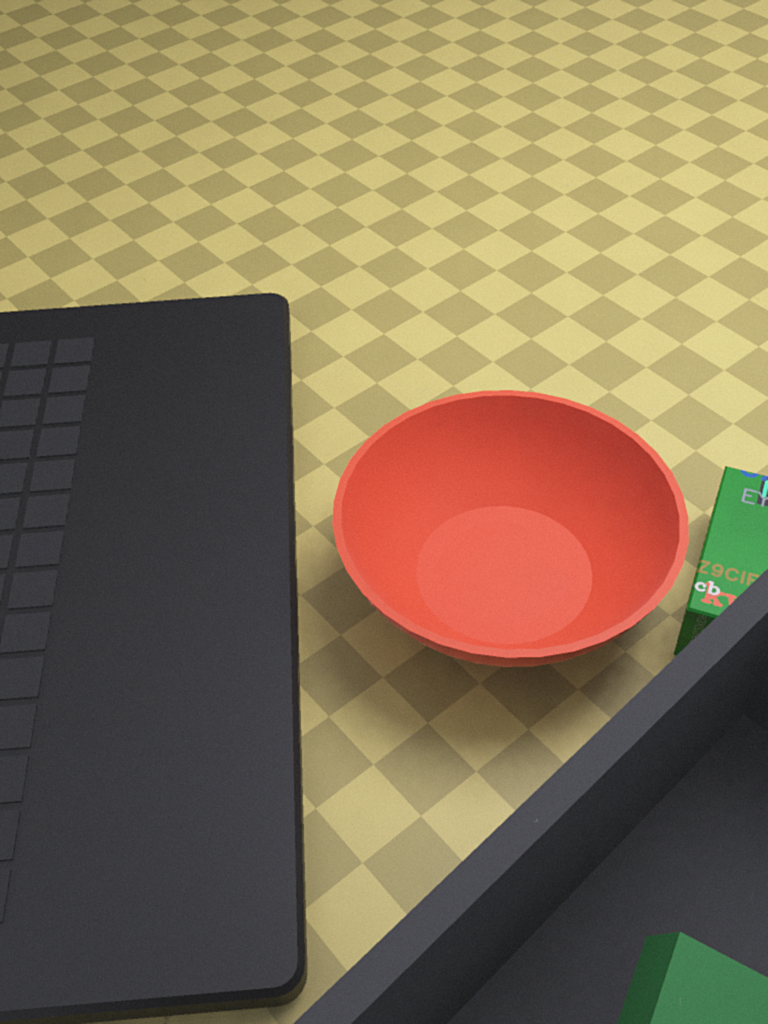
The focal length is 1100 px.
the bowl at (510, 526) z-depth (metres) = 0.421
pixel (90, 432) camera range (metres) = 0.452
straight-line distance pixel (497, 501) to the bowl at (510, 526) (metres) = 0.013
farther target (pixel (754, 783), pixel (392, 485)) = pixel (392, 485)
